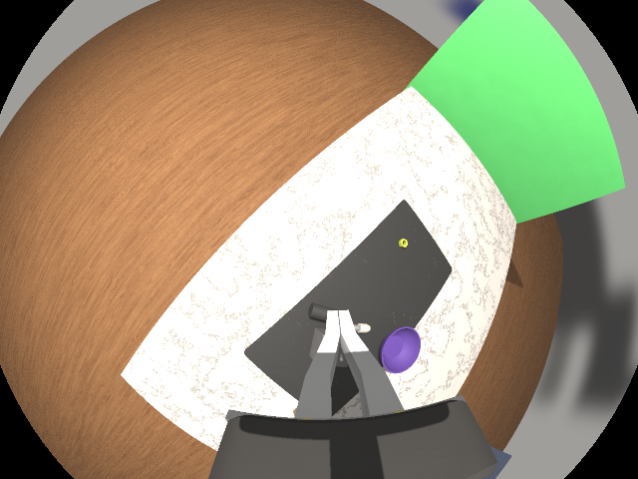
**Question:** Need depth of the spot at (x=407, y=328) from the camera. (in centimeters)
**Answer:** 35.2 cm

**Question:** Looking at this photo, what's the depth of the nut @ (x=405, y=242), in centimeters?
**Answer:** 41.2 cm

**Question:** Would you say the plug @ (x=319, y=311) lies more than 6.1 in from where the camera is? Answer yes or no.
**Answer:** Yes

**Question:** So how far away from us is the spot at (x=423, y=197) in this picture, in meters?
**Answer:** 0.460 m

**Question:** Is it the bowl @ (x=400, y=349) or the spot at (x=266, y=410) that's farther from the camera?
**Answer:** The bowl @ (x=400, y=349)

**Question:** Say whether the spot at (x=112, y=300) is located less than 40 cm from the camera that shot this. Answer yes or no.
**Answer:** No

